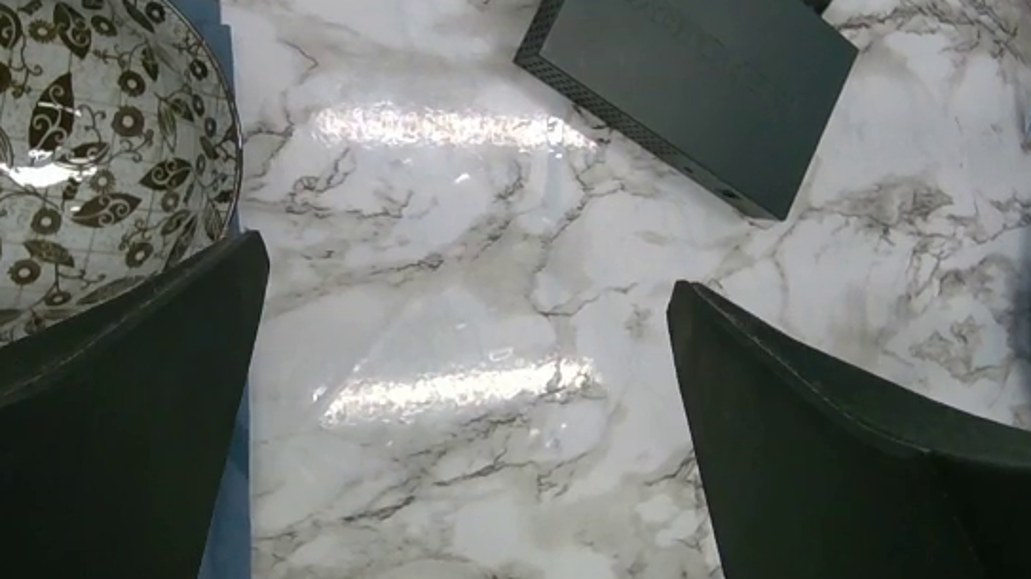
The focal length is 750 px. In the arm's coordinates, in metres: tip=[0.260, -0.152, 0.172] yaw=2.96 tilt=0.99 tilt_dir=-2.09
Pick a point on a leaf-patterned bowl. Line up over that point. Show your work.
Leaf-patterned bowl: at (33, 122)
Going straight down, the gripper lands at: (294, 266)
Offset right in the picture ≈ -0.087 m
Offset up in the picture ≈ 0.048 m
Picture right, in the arm's axes = (cos(yaw), sin(yaw)) = (cos(2.96), sin(2.96)) = (-0.984, 0.181)
Picture up, in the arm's axes = (-sin(yaw), cos(yaw)) = (-0.181, -0.984)
Move = offset right * picture right + offset up * picture up = -0.087 * (-0.984, 0.181) + 0.048 * (-0.181, -0.984) = (0.077, -0.063) m
Target = tip + move = (0.260, -0.152) + (0.077, -0.063) = (0.337, -0.215) m
Length of the move = sqrt(0.077^2 + (-0.063)^2) = 0.099 m
Lined up to begin with (within 0.02 m)? 0.099 >= 0.02, so no
